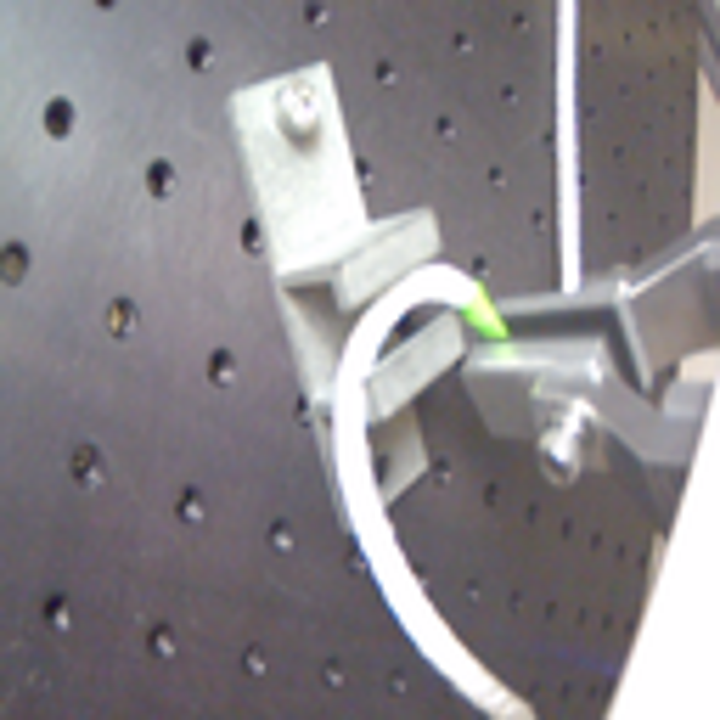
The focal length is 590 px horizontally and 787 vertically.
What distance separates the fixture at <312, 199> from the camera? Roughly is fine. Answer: Approximately 14 centimeters.
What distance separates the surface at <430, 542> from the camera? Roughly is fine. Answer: Approximately 17 centimeters.
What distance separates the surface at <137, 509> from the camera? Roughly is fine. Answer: Approximately 12 centimeters.
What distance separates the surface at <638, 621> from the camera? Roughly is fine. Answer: Approximately 26 centimeters.
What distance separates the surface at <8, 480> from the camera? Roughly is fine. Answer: Approximately 10 centimeters.
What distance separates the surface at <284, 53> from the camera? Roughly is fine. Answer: Approximately 14 centimeters.
